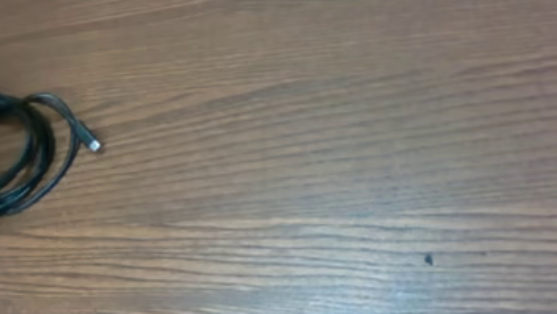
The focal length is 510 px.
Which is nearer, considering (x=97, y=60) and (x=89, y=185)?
(x=89, y=185)

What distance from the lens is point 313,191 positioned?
396mm

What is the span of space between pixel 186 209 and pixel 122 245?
0.197 ft

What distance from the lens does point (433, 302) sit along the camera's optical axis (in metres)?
0.349

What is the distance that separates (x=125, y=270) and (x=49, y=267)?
0.224 feet

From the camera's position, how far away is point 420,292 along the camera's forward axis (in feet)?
1.157

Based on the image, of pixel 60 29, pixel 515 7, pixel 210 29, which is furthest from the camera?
pixel 60 29

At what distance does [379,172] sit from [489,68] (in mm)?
121

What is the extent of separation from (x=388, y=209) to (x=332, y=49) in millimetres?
150

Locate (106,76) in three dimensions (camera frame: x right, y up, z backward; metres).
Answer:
(-0.161, 0.075, -0.476)

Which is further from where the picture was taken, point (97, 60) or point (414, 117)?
point (97, 60)

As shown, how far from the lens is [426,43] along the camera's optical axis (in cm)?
43.6

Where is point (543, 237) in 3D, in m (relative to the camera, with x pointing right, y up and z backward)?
(0.180, -0.055, -0.356)

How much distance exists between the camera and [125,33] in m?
0.495

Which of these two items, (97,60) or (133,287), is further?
(97,60)

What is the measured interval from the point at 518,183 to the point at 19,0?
509mm

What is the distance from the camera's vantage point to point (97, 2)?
518mm

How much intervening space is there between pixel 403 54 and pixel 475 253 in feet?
0.564

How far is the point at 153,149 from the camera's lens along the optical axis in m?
0.435

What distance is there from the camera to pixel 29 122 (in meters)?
0.451

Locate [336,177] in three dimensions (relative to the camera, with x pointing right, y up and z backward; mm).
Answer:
(44, -16, -398)

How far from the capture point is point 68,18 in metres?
0.517

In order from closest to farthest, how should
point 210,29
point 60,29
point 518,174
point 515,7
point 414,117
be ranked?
point 518,174, point 414,117, point 515,7, point 210,29, point 60,29
